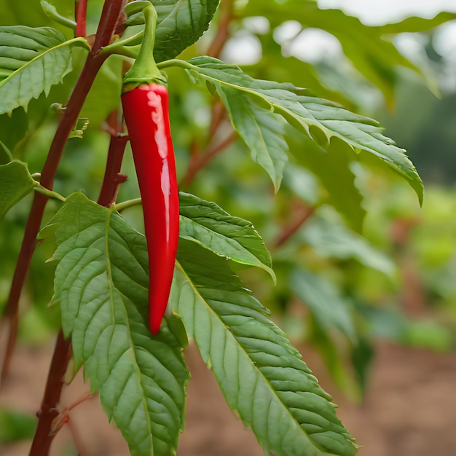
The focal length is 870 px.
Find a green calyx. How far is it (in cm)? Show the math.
Pixel: (145, 56)
Endpoints: (140, 84), (151, 4)
Span in pixels = √((151 - 140)² + (84 - 4)²) = 81 px
Actual span ≈ 3.3 cm
Depth = focal length · actual span / span in pixels = 870 · 3.3 / 81 = 35.4 cm
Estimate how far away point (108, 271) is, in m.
0.37
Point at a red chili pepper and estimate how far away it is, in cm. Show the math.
Pixel: (154, 188)
Endpoints: (148, 85), (156, 332)
Span in pixels = √((156 - 148)² + (332 - 85)²) = 247 px
Actual span ≈ 10.3 cm
Depth = focal length · actual span / span in pixels = 870 · 10.3 / 247 = 36.3 cm
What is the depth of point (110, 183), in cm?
40.5
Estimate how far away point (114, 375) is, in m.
0.36
